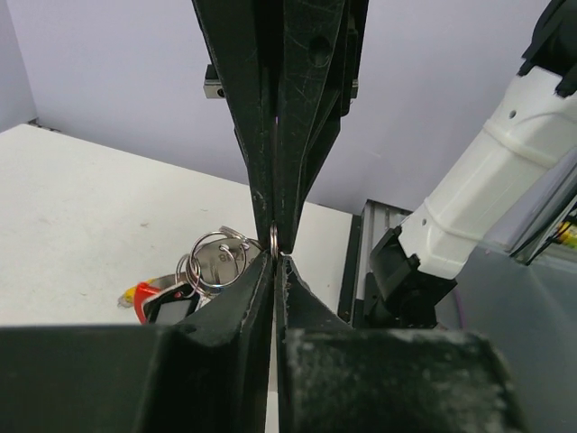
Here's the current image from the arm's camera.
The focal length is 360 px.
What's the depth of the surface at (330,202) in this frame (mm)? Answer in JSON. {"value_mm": 726}
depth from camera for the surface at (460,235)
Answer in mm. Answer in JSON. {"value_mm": 334}
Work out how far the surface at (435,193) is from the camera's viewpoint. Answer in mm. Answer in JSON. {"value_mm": 351}
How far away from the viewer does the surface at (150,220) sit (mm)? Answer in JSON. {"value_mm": 561}
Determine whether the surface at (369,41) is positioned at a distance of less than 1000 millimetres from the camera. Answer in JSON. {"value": true}
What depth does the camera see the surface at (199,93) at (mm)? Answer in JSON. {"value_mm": 654}
